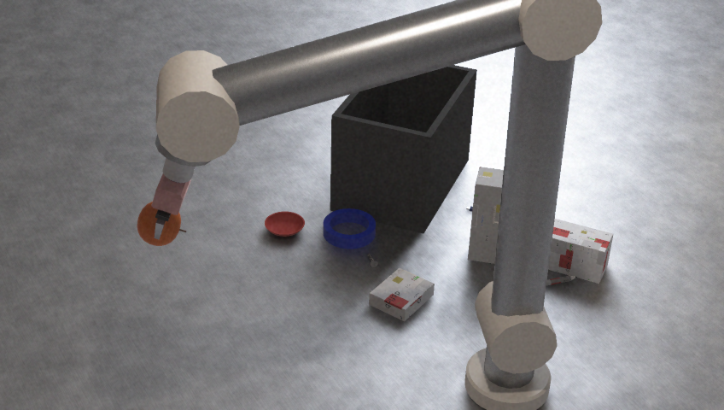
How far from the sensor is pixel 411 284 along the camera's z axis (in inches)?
81.68

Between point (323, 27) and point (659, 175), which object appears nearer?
point (659, 175)

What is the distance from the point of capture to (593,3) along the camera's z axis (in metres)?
1.46

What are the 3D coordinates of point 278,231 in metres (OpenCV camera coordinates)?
(-0.163, 0.053, 2.240)

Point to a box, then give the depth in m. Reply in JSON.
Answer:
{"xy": [401, 294], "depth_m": 2.051}

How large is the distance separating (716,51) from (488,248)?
115.5 cm

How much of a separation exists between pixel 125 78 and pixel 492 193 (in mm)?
1081

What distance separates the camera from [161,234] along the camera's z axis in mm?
1599

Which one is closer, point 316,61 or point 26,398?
point 316,61

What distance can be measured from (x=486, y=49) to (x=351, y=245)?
78.4 centimetres

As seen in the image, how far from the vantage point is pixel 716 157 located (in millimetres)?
2526

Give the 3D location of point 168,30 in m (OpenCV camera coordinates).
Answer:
(-0.502, -0.454, 2.977)

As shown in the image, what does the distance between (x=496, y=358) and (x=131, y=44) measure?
151.6cm

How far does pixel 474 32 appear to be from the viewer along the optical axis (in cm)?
147.6

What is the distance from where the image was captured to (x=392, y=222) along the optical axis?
2.27 m

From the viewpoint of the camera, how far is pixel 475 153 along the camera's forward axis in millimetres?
2512

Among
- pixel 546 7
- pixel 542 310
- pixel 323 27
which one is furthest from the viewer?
pixel 323 27

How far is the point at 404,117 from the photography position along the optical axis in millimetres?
2476
